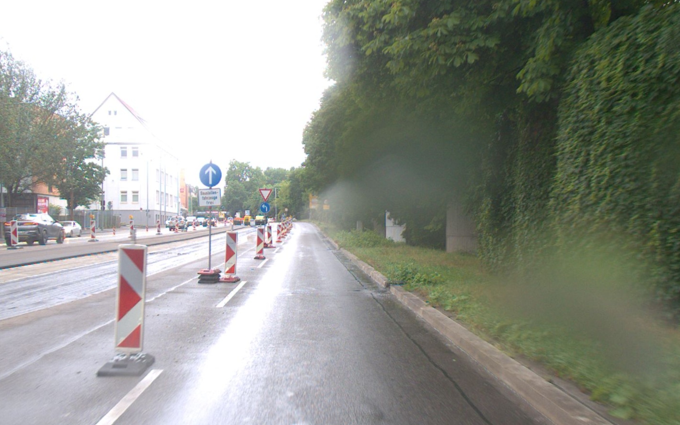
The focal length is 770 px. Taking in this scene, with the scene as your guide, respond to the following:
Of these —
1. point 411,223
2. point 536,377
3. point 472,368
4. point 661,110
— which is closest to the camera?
point 536,377

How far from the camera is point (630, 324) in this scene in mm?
10285

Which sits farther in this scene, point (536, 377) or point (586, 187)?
point (586, 187)

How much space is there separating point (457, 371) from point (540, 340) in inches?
41.7

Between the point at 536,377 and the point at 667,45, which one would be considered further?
the point at 667,45

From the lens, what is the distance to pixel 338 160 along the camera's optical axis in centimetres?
6514

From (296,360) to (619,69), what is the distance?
5.72 m

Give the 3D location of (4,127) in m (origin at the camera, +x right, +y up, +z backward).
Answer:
(-20.50, 4.98, -46.86)

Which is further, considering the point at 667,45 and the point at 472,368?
the point at 667,45

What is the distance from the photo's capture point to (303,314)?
1332cm

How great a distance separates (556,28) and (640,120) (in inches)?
91.0

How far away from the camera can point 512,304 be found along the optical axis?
1313 cm

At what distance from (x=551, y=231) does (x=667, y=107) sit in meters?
5.60

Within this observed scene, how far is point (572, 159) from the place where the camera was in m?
12.1

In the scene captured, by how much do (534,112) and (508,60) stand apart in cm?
118

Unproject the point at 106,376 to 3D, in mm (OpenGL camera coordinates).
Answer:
(-2336, -1563, -7682)

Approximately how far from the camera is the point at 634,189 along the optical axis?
1054cm

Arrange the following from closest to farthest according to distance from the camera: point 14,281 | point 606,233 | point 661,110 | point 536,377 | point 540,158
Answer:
point 536,377 < point 661,110 < point 606,233 < point 540,158 < point 14,281

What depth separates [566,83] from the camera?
40.7 feet

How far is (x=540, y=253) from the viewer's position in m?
15.9

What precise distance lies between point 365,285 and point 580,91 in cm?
932

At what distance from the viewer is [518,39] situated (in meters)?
16.3

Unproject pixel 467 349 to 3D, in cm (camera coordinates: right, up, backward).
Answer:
(159, -162, -960)
